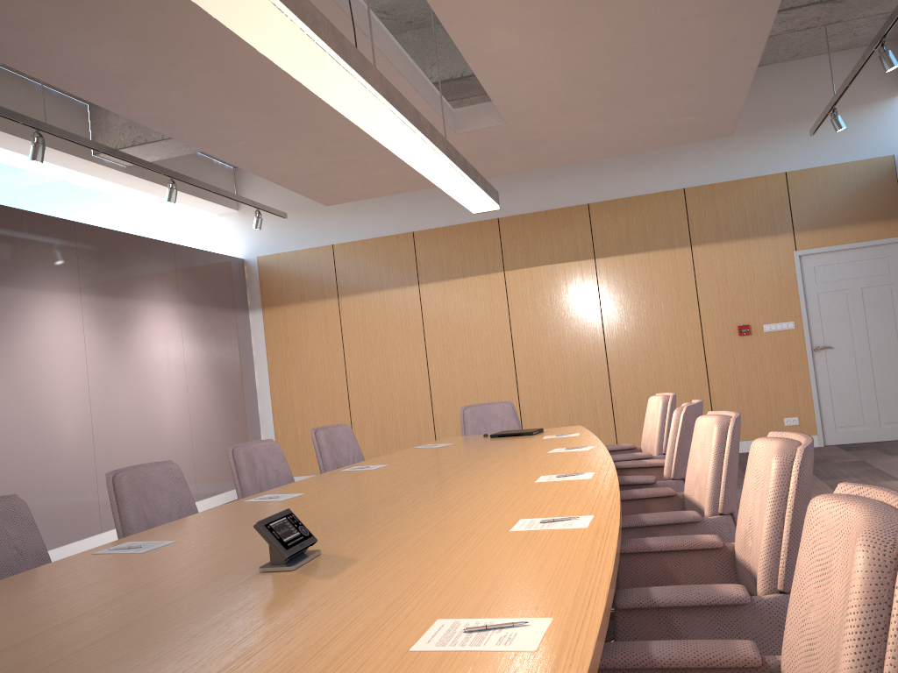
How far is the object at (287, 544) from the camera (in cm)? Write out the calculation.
Edges: (260, 567), (314, 543)
Actual size ~ 17.0 cm
Size in pixels = sqrt((314 - 260)**2 + (567 - 543)**2) = 59 px
Focal length ~ 780 px
Depth = focal length * actual size / size in pixels = 780 * 17.0 / 59 = 224.7 cm
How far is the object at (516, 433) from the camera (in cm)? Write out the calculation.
Edges: (489, 434), (543, 431)
Actual size ~ 37.9 cm
Size in pixels = sqrt((543 - 489)**2 + (434 - 431)**2) = 54 px
Depth = focal length * actual size / size in pixels = 780 * 37.9 / 54 = 547.4 cm
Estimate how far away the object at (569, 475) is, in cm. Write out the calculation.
Edges: (555, 476), (586, 475)
Actual size ~ 12.9 cm
Size in pixels = sqrt((586 - 555)**2 + (476 - 475)**2) = 31 px
Depth = focal length * actual size / size in pixels = 780 * 12.9 / 31 = 324.6 cm
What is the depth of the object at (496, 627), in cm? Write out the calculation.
Edges: (463, 629), (528, 623)
Actual size ~ 12.2 cm
Size in pixels = sqrt((528 - 463)**2 + (629 - 623)**2) = 65 px
Depth = focal length * actual size / size in pixels = 780 * 12.2 / 65 = 146.4 cm
